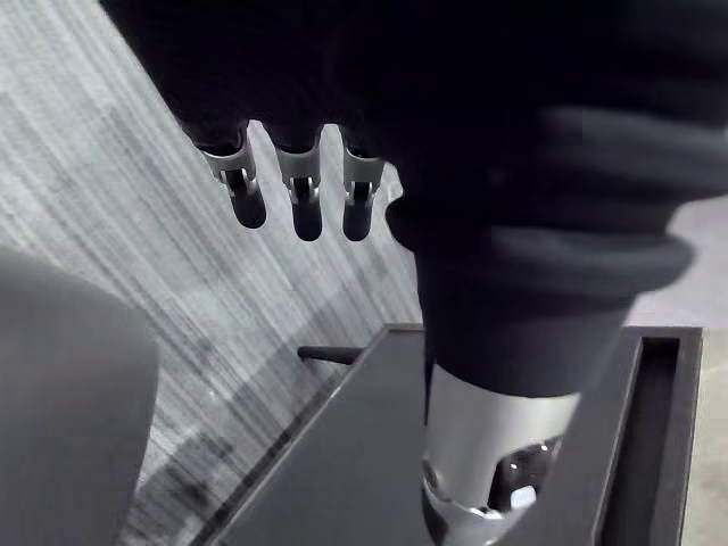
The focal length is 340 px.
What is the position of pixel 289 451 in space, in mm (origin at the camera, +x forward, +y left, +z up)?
(443, 109, -216)

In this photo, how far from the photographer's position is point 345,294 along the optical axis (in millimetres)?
809

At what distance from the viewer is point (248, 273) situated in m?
0.658

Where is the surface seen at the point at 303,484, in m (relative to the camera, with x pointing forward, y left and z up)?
(0.386, 0.080, -0.225)

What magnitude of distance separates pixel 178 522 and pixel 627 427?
664 millimetres

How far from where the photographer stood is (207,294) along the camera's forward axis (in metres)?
0.610

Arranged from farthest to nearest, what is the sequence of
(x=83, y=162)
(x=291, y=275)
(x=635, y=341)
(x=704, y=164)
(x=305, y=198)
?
(x=291, y=275)
(x=83, y=162)
(x=635, y=341)
(x=305, y=198)
(x=704, y=164)

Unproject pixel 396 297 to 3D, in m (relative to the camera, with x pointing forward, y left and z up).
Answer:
(0.916, -0.059, -0.039)

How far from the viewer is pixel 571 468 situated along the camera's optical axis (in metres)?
0.260

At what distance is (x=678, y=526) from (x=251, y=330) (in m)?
0.623

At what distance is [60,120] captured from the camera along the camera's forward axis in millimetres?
485

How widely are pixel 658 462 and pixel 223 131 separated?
323mm

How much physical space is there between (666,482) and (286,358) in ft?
2.009

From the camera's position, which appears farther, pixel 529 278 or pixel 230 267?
pixel 230 267

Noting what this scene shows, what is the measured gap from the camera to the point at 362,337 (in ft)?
2.763

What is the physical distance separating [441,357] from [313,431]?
43.1 centimetres

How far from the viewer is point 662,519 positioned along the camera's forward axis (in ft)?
0.686

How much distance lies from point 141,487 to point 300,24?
27.38 inches

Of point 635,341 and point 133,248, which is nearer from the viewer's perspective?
point 635,341

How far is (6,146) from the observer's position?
0.447 metres

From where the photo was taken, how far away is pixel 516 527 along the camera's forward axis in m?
0.246

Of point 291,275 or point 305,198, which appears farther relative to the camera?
point 291,275

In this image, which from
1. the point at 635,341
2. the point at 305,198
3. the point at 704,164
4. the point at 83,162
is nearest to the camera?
the point at 704,164
